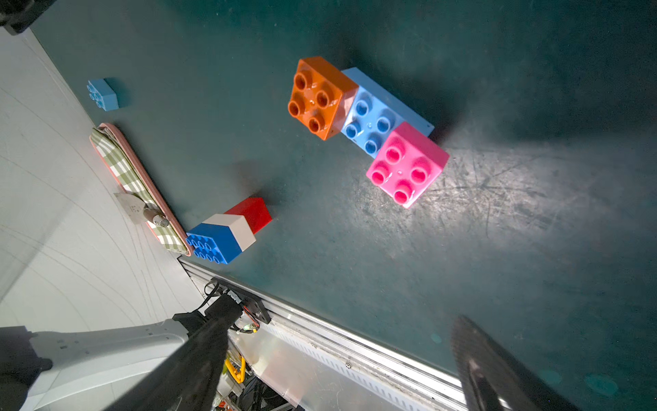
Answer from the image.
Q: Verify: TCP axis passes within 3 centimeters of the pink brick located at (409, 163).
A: no
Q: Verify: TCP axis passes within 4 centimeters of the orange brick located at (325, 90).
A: no
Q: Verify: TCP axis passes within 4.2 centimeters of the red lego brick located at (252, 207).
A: no
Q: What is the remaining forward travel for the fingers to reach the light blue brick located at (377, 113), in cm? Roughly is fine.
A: 9 centimeters
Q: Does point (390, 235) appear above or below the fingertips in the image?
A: above
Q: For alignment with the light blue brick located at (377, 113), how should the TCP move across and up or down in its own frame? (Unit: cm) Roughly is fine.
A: 3 centimeters to the right / 7 centimeters up
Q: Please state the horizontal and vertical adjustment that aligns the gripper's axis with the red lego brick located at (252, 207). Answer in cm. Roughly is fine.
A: 10 centimeters to the left / 4 centimeters down
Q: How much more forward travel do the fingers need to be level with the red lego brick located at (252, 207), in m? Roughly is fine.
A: 0.18 meters
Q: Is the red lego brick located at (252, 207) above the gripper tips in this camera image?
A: yes
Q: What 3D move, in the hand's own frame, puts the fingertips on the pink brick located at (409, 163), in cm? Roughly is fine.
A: 4 centimeters to the right / 5 centimeters up / 6 centimeters forward
